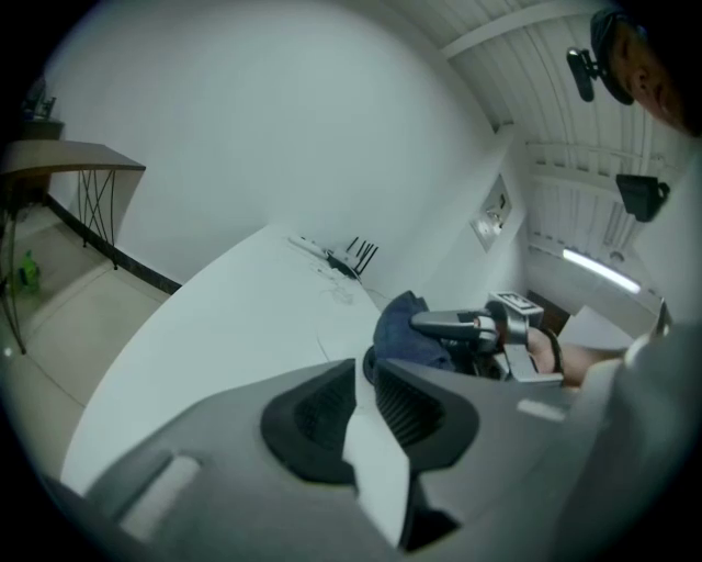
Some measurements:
How far is pixel x=392, y=189 from where the picture was taken? A rough figure will do. -> 104cm.
Calculate the distance from pixel x=290, y=335 to pixel x=262, y=242. A rough figure will do. -> 48cm.
Checking: how far is pixel x=483, y=360 from my camera right now? A rough figure will do. -> 16cm.
